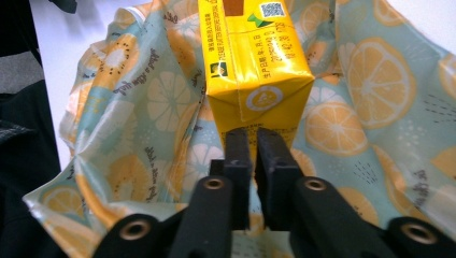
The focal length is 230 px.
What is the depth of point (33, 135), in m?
0.284
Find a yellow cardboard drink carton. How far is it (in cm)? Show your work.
Location: (258, 75)
Edge pixels: (206, 80), (309, 70)
Size in pixels = sqrt((309 - 206)**2 + (80 - 70)**2) = 103 px
Actual size ~ 3.8 cm
Distance from the camera = focal length * actual size / size in pixels = 230 * 3.8 / 103 = 8.5 cm
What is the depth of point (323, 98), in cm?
20.2
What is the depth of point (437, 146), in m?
0.108
